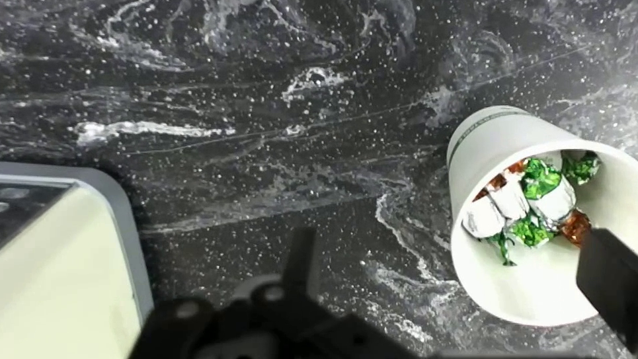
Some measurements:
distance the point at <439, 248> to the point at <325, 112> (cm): 12.0
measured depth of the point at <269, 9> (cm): 27.5
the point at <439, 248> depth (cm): 32.3
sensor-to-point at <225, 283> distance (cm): 34.7
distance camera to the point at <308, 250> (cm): 13.9
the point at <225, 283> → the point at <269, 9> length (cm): 18.7
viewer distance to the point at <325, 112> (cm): 29.5
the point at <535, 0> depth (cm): 26.2
